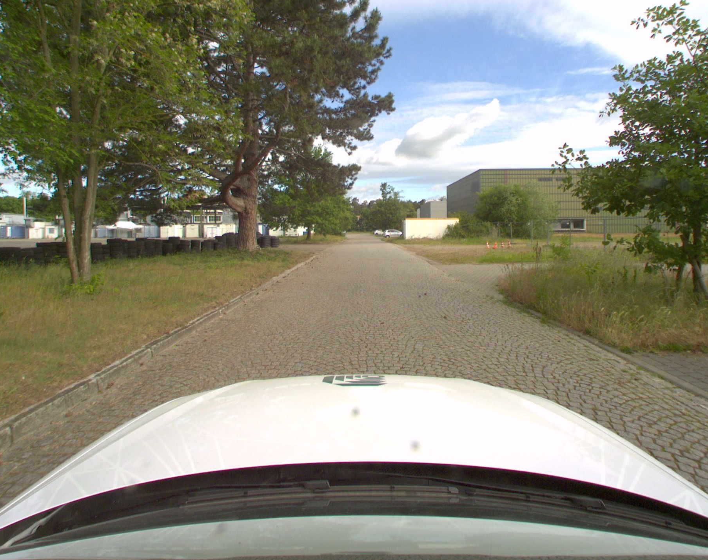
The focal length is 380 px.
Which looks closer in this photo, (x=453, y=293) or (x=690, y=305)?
(x=690, y=305)

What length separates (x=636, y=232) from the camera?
6.28 metres

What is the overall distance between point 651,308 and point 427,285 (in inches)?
214

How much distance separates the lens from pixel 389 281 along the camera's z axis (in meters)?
11.5

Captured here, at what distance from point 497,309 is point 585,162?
126 inches

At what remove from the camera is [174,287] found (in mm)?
8106

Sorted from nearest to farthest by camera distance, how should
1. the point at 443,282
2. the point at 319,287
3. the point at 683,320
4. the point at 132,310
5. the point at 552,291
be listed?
the point at 683,320 < the point at 132,310 < the point at 552,291 < the point at 319,287 < the point at 443,282

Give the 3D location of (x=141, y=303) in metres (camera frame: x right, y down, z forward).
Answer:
(-3.76, 0.40, 6.77)

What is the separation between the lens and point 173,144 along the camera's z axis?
7838 mm

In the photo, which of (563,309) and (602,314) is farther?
(563,309)

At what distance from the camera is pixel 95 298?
23.9ft

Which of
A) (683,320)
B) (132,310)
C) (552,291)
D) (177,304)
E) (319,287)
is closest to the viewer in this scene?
(683,320)

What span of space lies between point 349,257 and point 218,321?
603 inches

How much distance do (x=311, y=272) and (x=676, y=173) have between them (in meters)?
10.9

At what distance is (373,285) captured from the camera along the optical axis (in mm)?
10806

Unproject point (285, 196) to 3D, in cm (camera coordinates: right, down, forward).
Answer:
(-783, -943, 4212)

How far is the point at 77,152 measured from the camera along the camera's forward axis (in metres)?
7.32

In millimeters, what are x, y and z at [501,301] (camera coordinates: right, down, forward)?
(3272, 445, 8691)

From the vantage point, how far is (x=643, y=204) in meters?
7.04

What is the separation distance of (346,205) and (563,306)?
129 feet

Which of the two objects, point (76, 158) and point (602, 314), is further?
point (76, 158)

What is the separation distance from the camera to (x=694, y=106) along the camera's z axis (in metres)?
6.15

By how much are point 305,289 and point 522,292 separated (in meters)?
5.25
